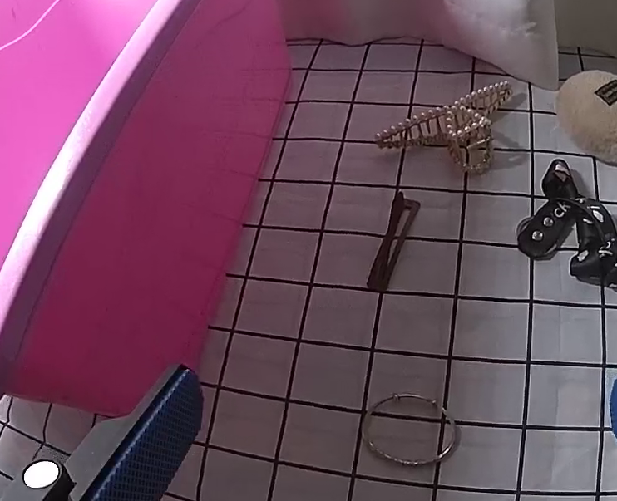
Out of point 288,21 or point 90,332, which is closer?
point 90,332

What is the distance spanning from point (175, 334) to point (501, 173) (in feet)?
0.79

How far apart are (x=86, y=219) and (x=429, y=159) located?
0.25m

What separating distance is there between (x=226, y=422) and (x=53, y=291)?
0.538 feet

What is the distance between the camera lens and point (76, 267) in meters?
0.19

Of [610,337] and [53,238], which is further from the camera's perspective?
[610,337]

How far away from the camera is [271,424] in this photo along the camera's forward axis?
302mm

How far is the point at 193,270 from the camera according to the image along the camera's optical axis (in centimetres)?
30.4

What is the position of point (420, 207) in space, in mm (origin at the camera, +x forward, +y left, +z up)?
(341, -76, 29)

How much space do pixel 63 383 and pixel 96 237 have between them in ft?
0.21

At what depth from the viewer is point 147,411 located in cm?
9.6

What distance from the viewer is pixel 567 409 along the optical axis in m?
0.26

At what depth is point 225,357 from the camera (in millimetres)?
329

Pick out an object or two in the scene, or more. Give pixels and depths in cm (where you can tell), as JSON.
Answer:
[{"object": "pink bin", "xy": [17, 203], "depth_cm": 38.8}, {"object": "brown hair clip", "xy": [393, 242], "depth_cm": 33.4}, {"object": "small silver ring", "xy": [410, 431]}]

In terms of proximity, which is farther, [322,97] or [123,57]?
[322,97]

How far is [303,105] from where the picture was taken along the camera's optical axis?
0.41 metres

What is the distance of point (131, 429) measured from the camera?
0.09 meters

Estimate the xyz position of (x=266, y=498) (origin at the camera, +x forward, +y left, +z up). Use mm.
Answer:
(281, 30, -147)
